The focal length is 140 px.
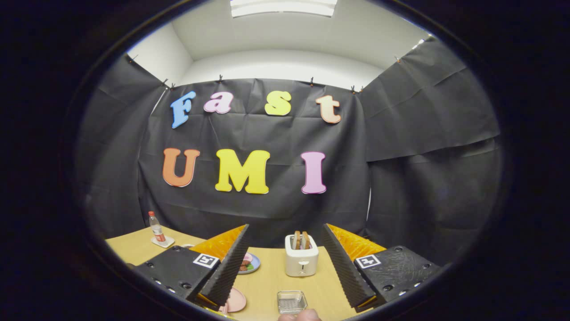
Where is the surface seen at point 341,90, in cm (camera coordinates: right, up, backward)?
(44.2, 70.8, -100.9)

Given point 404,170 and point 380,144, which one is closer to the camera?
point 404,170

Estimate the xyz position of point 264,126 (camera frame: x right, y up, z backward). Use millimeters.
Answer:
(-163, 281, -922)

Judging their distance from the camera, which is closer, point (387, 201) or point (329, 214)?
point (387, 201)

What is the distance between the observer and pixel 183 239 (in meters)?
0.540

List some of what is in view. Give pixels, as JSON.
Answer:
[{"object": "tan table", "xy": [271, 278]}, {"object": "square wire cutlery holder", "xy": [291, 302]}]

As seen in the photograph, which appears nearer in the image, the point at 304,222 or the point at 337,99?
the point at 304,222

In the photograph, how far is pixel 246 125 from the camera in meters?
0.908

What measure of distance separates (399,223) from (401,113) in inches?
26.25

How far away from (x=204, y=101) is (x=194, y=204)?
89.4cm

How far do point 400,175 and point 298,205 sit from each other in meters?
0.627

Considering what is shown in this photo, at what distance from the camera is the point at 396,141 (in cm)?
61.2

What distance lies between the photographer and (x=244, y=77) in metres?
1.015

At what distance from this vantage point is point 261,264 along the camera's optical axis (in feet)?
1.602

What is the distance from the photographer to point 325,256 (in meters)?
0.575

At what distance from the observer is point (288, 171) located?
0.881m

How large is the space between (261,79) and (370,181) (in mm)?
1244

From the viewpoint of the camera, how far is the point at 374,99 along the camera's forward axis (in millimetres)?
775
